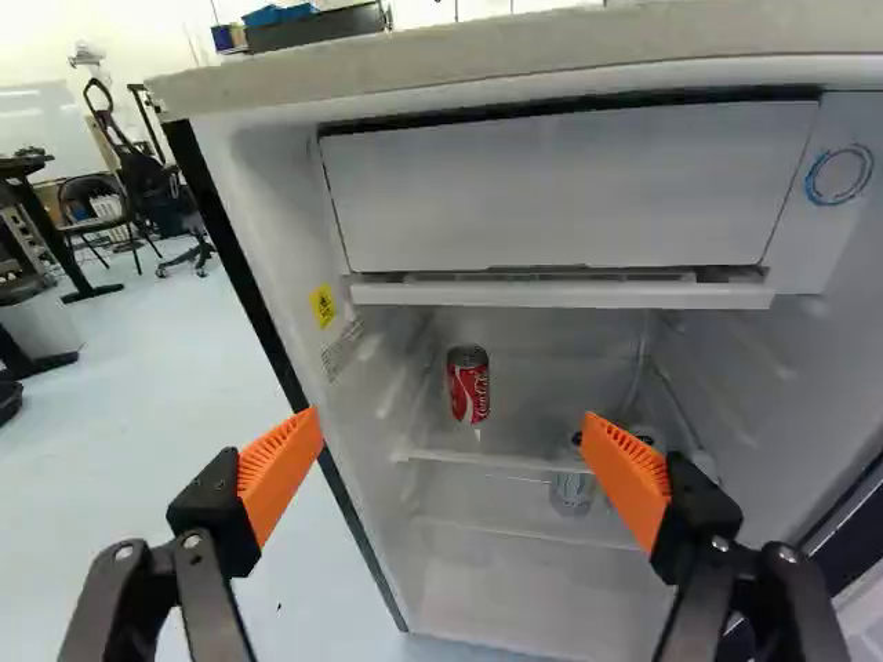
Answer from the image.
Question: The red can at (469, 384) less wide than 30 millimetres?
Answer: no

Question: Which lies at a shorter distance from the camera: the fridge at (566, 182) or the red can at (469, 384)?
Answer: the fridge

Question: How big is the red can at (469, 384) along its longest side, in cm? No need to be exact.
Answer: 11 centimetres

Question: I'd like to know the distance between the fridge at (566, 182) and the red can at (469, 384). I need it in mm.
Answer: 278 millimetres

